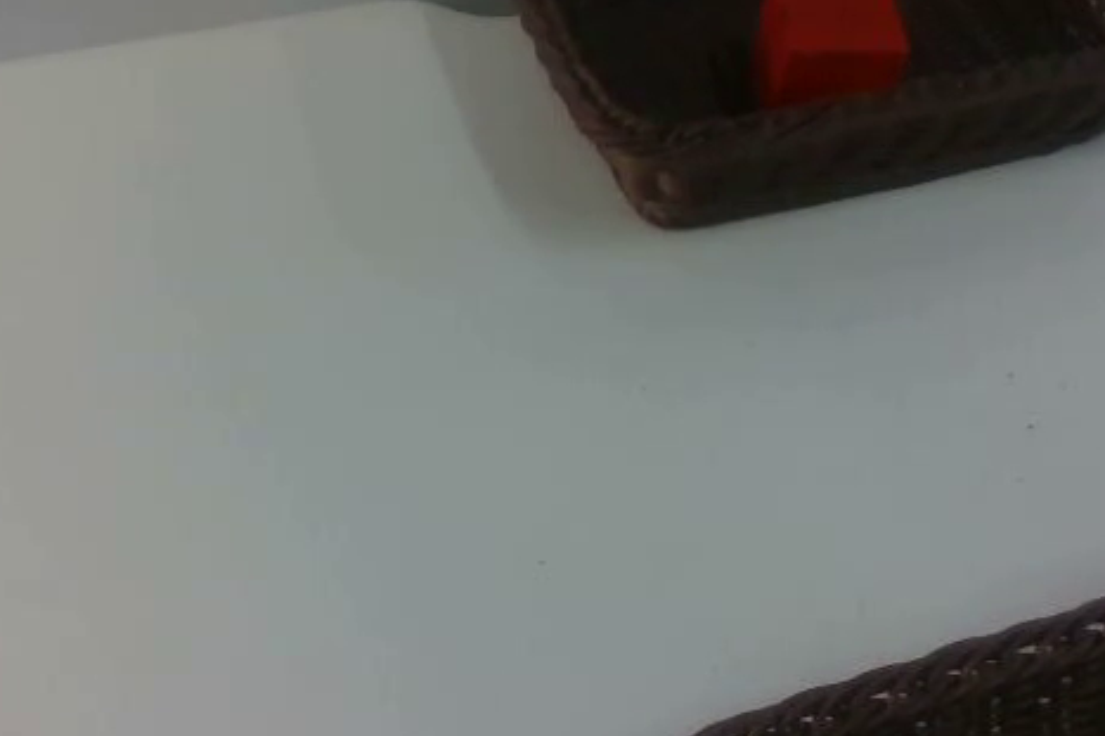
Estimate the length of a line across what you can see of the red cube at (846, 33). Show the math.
True span ≈ 5.8 cm
Endpoints: (759, 38), (905, 31)
Span in pixels = √((905 − 759)² + (38 − 31)²) = 146 px
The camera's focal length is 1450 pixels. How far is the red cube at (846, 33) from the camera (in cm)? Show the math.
Distance = focal length × true span / span in pixels = 1450 × 5.8 / 146 = 57.6 cm
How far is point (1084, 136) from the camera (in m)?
0.632
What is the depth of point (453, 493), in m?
0.528
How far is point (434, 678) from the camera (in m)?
0.482
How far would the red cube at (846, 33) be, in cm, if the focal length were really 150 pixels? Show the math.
Distance = focal length × true span / span in pixels = 150 × 5.8 / 146 = 6.0 cm
